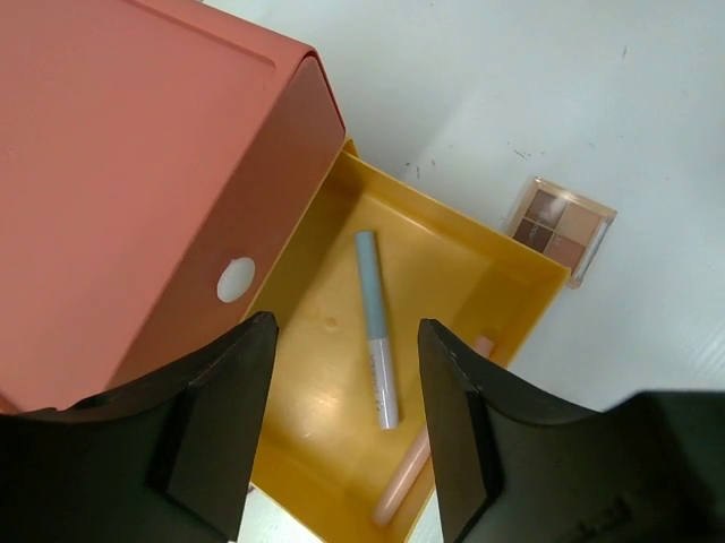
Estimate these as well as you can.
(1) Find how much deeper the spot at pixel (502, 246) is than the spot at pixel (144, 473) in this image.
Solution: 0.18 m
(2) Find how much deeper the spot at pixel (369, 290) is than the spot at pixel (201, 259) in this image.
Solution: 0.12 m
(3) Find how much deeper the spot at pixel (190, 175) is than the spot at pixel (228, 500) in this image.
Solution: 0.06 m
(4) The spot at pixel (565, 179) — depth?
Solution: 0.36 m
